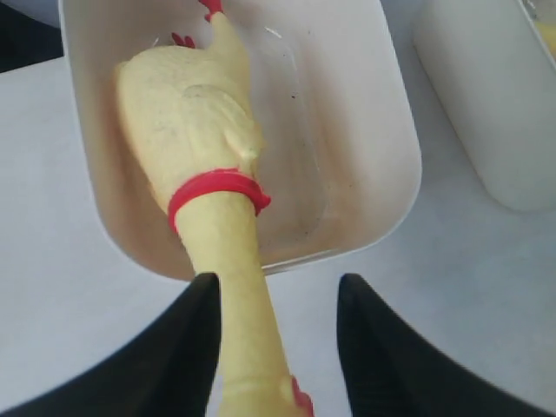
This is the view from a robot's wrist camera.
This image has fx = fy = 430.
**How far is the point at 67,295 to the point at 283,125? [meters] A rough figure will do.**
0.23 m

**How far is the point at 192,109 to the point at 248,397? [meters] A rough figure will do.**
0.14 m

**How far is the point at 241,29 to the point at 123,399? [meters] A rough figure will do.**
0.39 m

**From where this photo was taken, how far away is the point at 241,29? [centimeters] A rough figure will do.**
41 cm

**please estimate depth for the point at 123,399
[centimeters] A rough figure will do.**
6 cm

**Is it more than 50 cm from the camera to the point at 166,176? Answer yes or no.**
no

